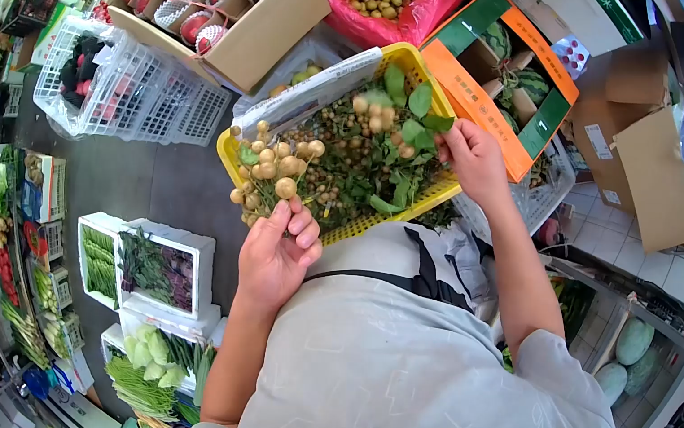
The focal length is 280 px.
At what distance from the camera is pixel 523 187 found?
0.933 m

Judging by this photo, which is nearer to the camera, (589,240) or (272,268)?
(272,268)

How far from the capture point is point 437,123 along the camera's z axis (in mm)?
330

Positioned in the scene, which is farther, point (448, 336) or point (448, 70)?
point (448, 70)

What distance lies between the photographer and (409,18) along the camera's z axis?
21.37 inches

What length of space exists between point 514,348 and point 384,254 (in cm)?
28.1

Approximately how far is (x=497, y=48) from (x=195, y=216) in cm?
166.3

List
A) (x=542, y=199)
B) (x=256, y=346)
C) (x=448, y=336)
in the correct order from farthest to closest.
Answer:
(x=542, y=199) → (x=256, y=346) → (x=448, y=336)

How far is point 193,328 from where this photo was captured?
123.4 cm

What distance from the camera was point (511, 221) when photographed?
0.316m

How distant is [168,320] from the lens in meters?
1.238

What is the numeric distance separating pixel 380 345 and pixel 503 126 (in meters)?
0.637

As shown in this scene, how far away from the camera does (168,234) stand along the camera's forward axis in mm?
1293

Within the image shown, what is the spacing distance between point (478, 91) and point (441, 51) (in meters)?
0.134

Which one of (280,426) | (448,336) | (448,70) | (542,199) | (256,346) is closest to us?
(280,426)

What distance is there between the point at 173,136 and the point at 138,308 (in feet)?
3.485

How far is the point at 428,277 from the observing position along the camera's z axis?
12.42 inches

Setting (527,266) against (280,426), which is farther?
(527,266)

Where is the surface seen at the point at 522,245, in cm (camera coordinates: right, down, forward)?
(25.0, 4.3, 32.0)

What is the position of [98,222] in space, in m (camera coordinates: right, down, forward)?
(-1.535, 0.049, 1.241)

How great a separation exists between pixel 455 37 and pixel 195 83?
3.314ft

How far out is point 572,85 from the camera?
0.569m

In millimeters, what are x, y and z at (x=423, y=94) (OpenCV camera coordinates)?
(113, -163, 342)
